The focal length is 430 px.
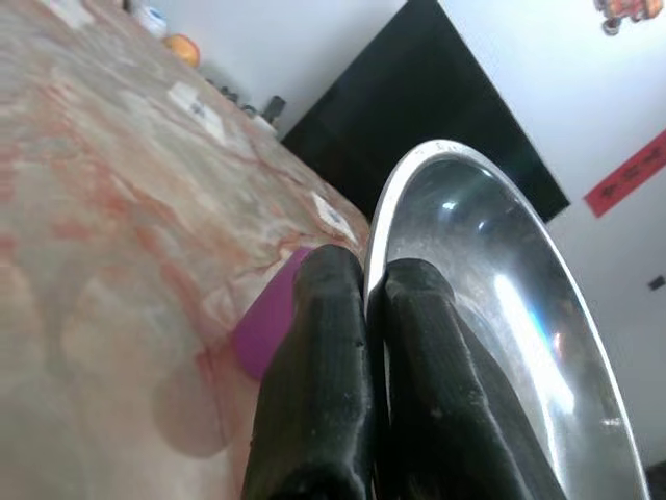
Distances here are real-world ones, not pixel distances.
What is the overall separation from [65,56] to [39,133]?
157 mm

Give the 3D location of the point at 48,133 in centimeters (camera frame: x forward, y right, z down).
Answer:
(29.3, -20.3, -8.1)

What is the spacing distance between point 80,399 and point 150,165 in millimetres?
246

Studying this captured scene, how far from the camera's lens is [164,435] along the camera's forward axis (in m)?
0.202

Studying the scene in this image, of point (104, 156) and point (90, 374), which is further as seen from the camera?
point (104, 156)

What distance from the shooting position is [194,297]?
0.295 m

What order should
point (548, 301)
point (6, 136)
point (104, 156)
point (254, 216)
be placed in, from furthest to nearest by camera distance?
point (254, 216), point (104, 156), point (6, 136), point (548, 301)

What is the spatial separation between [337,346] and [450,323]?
20 millimetres

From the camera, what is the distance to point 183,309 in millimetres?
276

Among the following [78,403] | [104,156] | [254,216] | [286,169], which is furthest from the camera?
[286,169]

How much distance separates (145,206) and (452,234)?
9.57 inches

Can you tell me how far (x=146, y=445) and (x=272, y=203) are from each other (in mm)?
407

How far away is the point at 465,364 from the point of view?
64 mm

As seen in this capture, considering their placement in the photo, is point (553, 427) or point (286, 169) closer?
point (553, 427)

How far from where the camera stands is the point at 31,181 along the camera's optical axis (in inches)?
9.81

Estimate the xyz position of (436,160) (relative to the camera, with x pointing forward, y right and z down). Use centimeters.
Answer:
(14.9, 3.5, -3.1)

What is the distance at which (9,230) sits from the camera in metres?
0.214

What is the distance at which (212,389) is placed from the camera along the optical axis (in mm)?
248

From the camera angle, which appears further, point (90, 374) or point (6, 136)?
point (6, 136)

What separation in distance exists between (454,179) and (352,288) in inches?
4.28

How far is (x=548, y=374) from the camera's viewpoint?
0.700ft

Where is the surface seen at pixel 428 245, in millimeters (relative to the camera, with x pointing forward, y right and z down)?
(175, 37, -2)

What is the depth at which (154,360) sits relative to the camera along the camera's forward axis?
229mm
